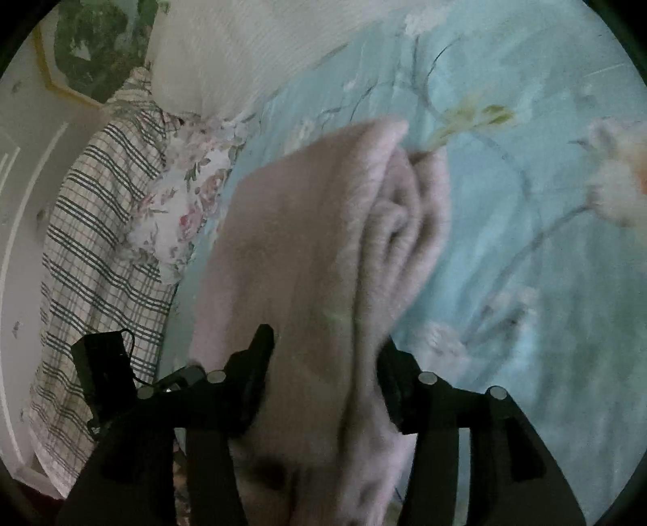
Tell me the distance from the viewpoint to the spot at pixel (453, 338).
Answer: Roughly 0.112 metres.
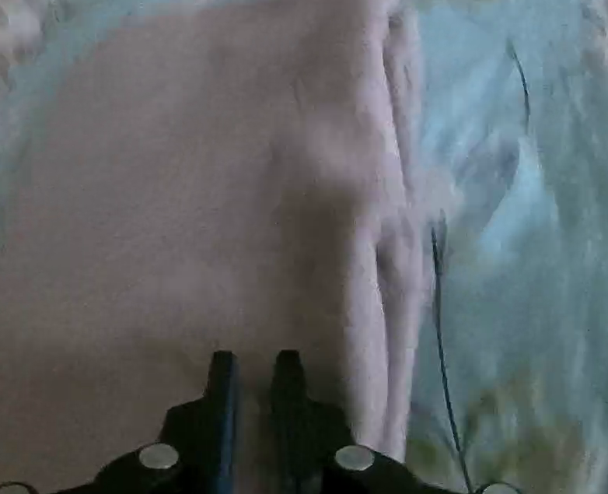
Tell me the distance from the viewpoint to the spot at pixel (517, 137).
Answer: Roughly 0.202 metres.
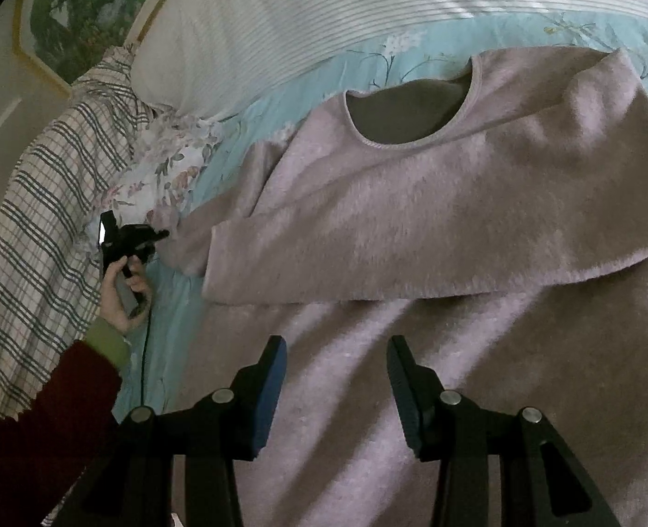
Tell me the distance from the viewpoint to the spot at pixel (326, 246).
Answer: Roughly 0.235 metres.
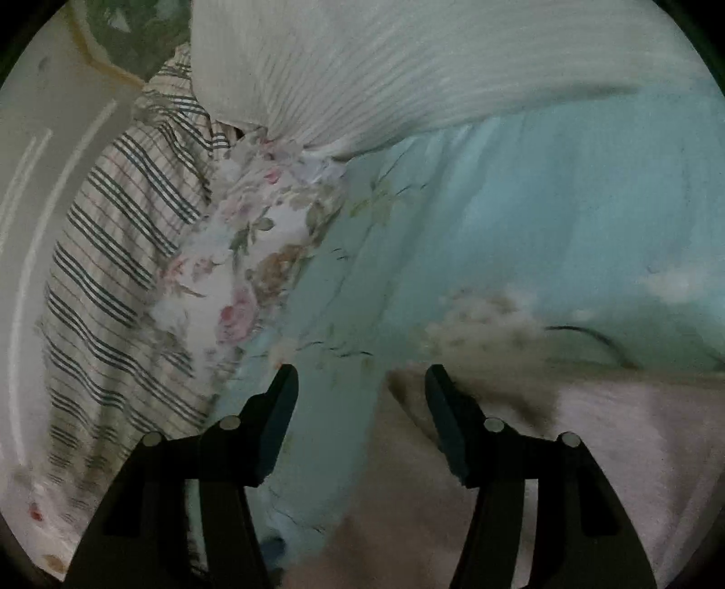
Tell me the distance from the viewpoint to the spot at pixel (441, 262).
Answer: Roughly 0.147 metres.
